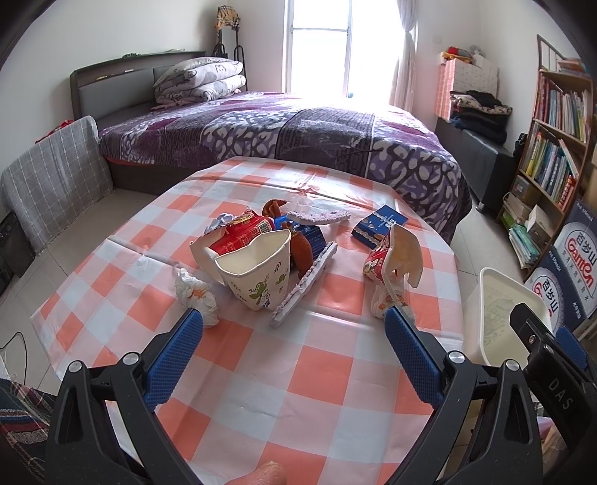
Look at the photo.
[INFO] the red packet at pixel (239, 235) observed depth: 25.5 centimeters
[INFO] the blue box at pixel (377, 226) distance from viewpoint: 35.7 centimeters
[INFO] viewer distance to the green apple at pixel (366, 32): no green apple visible
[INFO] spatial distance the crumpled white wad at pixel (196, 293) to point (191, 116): 86.4 centimeters
